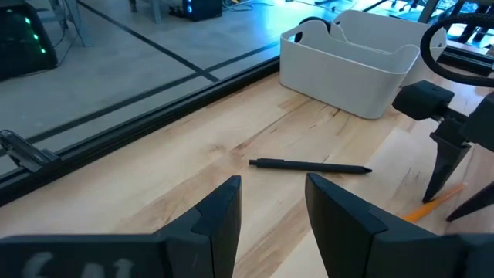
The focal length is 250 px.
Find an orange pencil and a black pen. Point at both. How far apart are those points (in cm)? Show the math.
Orange pencil: at (415, 215), depth: about 25.6 cm
Black pen: at (272, 163), depth: about 29.3 cm
Difference across the image: about 15.4 cm
Depth difference = 29.3 - 25.6 = 3.7 cm
Straight-line distance = sqrt(difference across the image^2 + depth difference^2) = sqrt(15.4^2 + 3.7^2) = 15.8 cm
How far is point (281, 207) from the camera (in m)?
0.256
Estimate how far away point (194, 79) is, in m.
2.014
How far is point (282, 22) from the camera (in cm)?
315.2
